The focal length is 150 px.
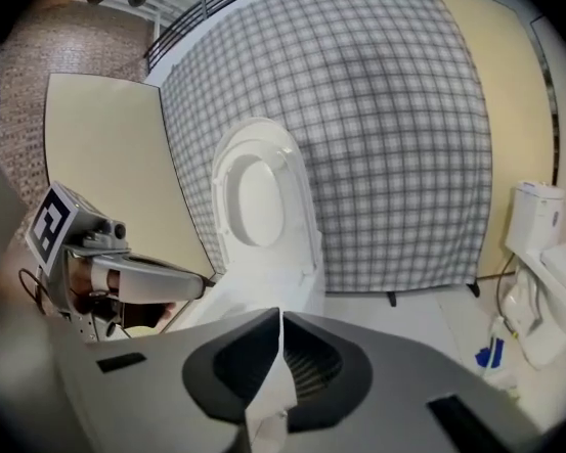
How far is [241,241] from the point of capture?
55.4cm

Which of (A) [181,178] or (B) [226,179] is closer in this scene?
(B) [226,179]

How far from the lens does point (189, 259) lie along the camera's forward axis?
1140 millimetres

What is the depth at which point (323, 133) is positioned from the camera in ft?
1.883

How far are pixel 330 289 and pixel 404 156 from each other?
0.776 meters

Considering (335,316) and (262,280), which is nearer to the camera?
(262,280)

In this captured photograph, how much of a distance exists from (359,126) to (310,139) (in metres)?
0.204

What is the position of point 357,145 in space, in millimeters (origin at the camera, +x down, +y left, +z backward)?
(-324, -297, -551)

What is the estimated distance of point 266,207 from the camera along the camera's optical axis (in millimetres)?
553

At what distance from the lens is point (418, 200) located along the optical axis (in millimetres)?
541

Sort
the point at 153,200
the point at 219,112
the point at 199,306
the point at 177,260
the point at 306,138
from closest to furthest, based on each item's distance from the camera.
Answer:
the point at 199,306
the point at 306,138
the point at 219,112
the point at 153,200
the point at 177,260

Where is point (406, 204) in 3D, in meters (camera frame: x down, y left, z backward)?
(-0.102, -0.531, -0.565)

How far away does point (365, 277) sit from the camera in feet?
2.474

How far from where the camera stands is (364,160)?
0.563 metres

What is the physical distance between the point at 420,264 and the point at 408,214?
28.9cm

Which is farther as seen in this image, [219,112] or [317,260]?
[219,112]

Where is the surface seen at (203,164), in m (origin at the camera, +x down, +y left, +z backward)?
(-0.405, 0.507, -0.893)

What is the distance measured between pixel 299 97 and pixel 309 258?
640 millimetres

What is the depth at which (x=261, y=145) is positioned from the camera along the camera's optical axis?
44.7 cm

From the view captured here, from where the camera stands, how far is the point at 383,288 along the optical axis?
74.3cm

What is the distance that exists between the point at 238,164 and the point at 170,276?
49.2 cm

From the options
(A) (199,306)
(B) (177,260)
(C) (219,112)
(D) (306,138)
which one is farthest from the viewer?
(B) (177,260)

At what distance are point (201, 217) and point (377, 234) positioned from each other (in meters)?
1.180
